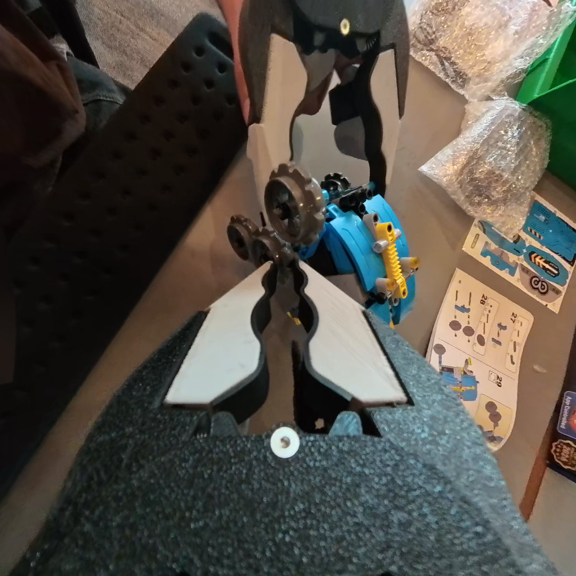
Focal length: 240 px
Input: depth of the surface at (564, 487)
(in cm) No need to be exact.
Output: Roughly 31cm.
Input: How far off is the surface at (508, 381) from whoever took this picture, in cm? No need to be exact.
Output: That's 29cm.
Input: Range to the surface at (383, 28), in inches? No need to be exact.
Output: 6in from the camera.
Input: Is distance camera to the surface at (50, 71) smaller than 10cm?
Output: No.
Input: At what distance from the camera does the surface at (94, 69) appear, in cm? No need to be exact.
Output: That's 32cm.
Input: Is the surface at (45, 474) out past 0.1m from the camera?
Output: Yes.
